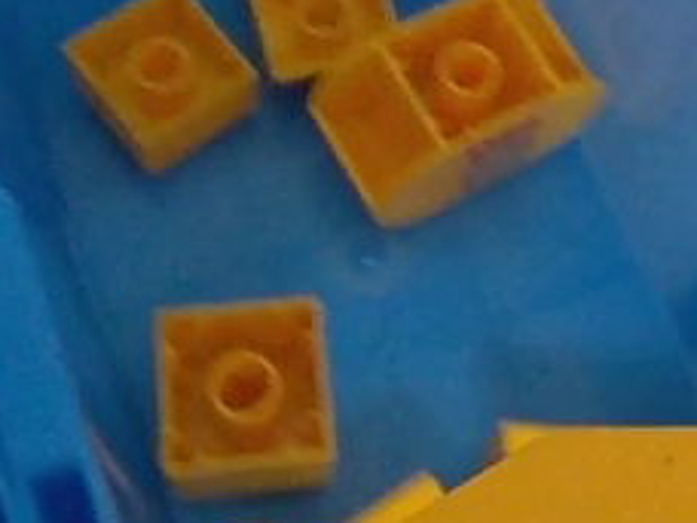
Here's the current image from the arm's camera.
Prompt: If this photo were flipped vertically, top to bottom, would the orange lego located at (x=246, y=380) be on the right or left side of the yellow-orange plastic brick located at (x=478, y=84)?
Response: left

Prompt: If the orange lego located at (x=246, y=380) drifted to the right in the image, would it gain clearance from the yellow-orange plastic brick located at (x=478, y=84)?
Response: no

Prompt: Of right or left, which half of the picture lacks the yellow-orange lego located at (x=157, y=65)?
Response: right

